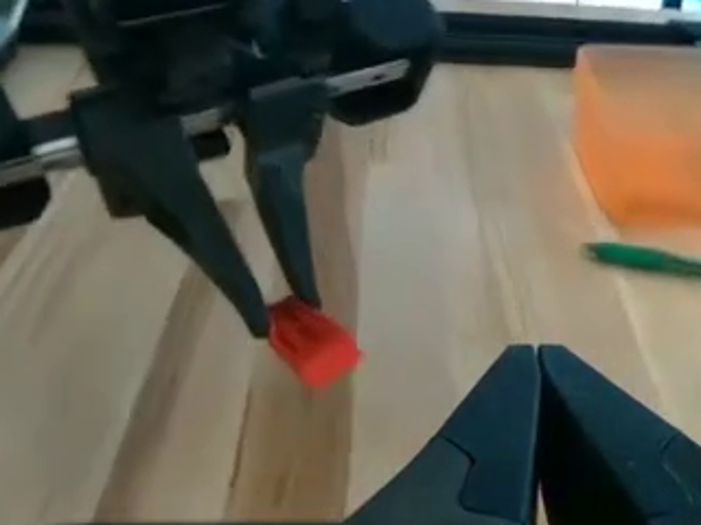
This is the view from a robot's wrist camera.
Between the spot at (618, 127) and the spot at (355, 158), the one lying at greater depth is the spot at (355, 158).
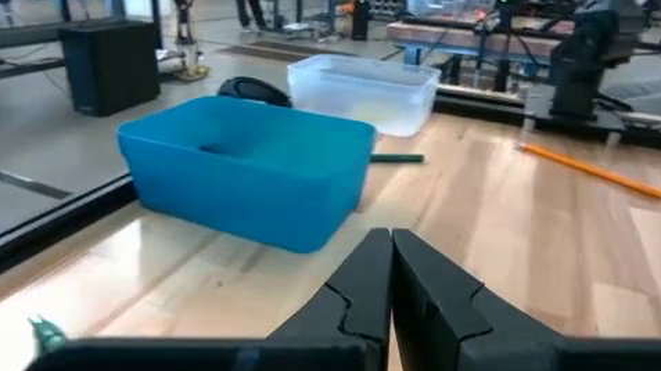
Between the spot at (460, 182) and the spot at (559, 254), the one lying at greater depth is the spot at (460, 182).
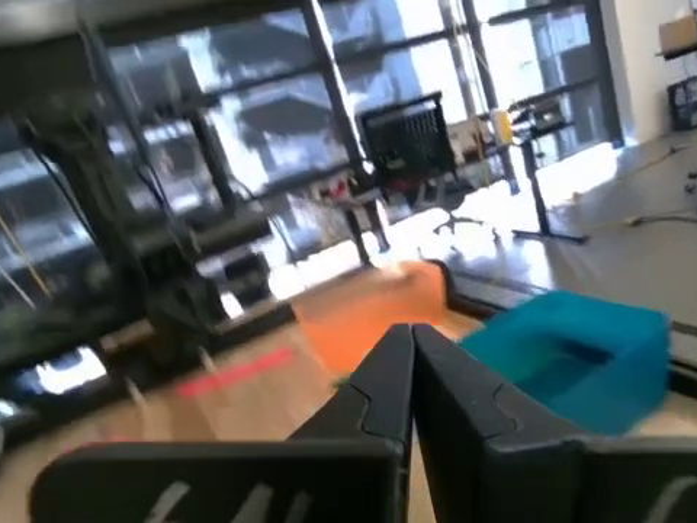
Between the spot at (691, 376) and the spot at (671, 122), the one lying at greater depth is the spot at (671, 122).
